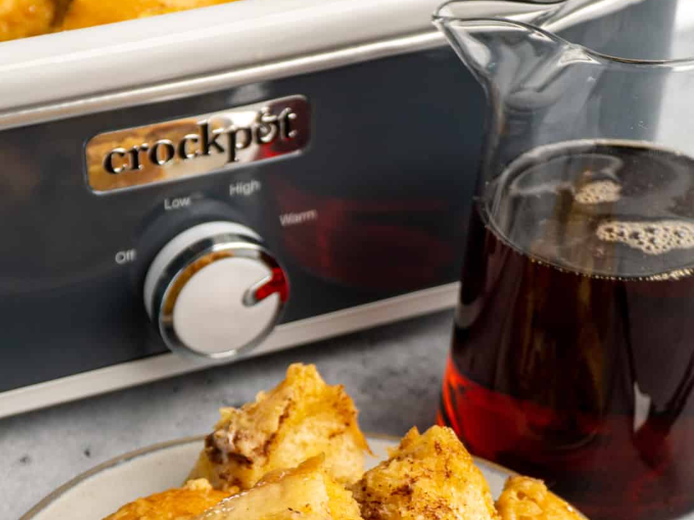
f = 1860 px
[request] What depth would a depth sensor at the camera report for the pitcher spout seen at (501,41)?
[reply] 54.0 cm
[request] Report the longest visible dimension of the pitcher spout seen at (501,41).
[reply] 4.4 cm
[request] Jaw opening for the chrome knob seen at (214,290)?
[reply] 4.5 cm
